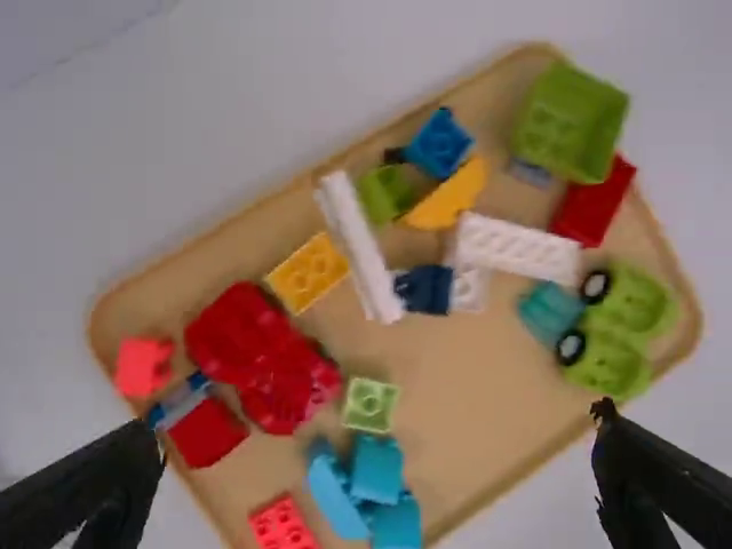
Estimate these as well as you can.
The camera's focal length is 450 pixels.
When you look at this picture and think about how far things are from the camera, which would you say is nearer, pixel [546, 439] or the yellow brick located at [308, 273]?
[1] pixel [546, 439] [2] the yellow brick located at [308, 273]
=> [2]
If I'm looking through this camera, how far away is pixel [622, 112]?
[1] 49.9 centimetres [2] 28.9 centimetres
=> [2]
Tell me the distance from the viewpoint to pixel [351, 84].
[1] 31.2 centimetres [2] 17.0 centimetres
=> [1]
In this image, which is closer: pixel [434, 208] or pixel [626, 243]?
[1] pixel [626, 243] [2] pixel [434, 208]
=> [2]
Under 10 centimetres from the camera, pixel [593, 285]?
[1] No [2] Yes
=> [1]
